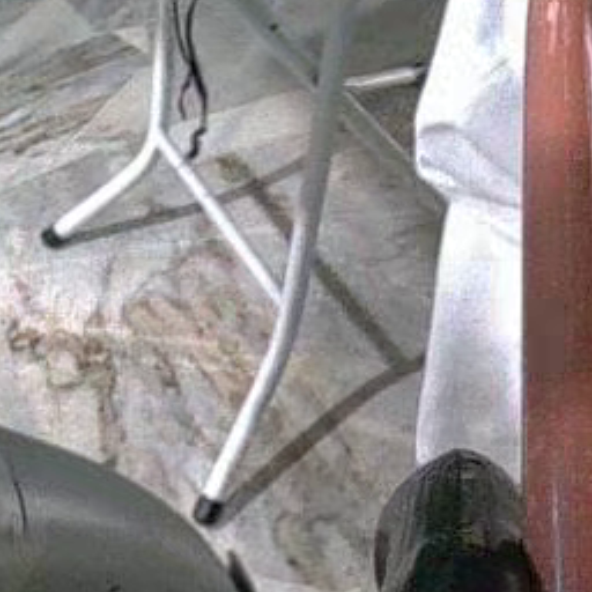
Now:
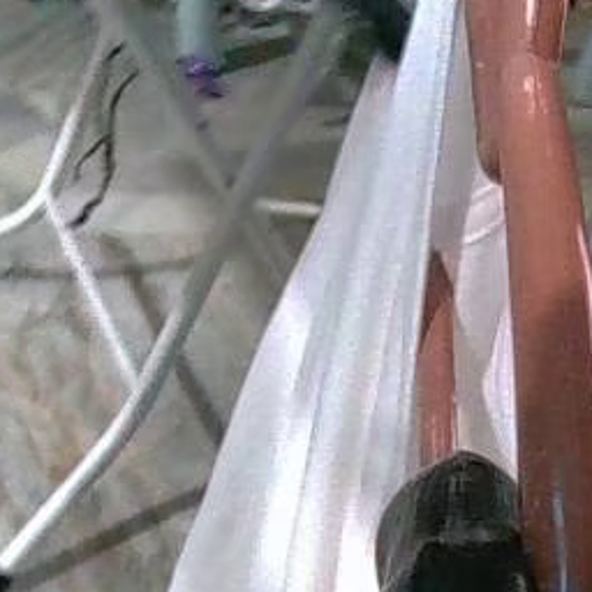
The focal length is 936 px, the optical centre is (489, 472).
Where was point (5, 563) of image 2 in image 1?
[212, 493]
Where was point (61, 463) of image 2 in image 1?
[237, 389]
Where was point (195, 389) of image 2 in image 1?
[339, 289]
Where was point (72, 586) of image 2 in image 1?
[275, 500]
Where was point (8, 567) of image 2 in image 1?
[215, 496]
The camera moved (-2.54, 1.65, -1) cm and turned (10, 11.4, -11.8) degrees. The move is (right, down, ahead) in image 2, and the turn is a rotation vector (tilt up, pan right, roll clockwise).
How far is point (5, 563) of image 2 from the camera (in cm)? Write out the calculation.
In image 1: (212, 493)
Lens distortion: small
Corrected for the turn = (212, 493) rotated by (-10, -11.4, 11.8) degrees = (-27, 583)
Parallax in x = -27 - 5 = -32 px
Pixels from centre = -27 - 489 = -516 px
Depth = (focal length · move right - pixels from centre · move ahead) / parallax = (936 · (-2.54) - (-516) · (-1)) / (-32) = (-2377.44 - 516) / (-32) = -2893.44 / (-32) = 90.4 cm
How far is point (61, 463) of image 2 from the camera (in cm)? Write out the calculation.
In image 1: (237, 389)
Lens distortion: small
Corrected for the turn = (237, 389) rotated by (-10, -11.4, 11.8) degrees = (33, 478)
Parallax in x = 33 - 61 = -28 px
Pixels from centre = 33 - 489 = -456 px
Depth = (focal length · move right - pixels from centre · move ahead) / parallax = (936 · (-2.54) - (-456) · (-1)) / (-28) = (-2377.44 - 456) / (-28) = -2833.44 / (-28) = 101.2 cm
